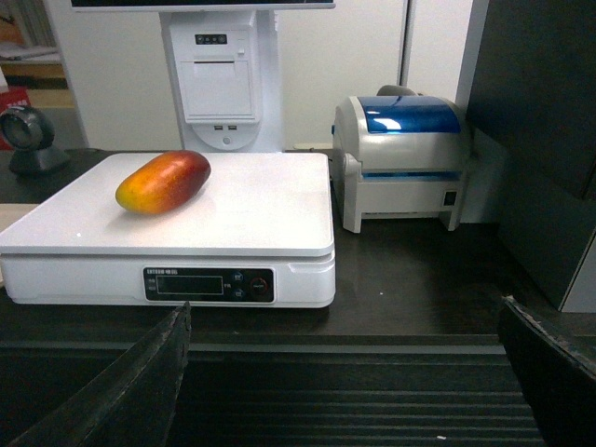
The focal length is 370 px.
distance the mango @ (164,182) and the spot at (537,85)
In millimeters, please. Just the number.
378
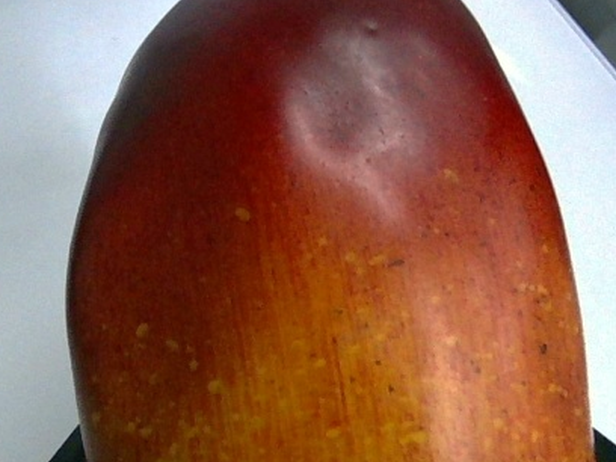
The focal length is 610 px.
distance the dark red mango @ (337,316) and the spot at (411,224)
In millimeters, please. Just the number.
12
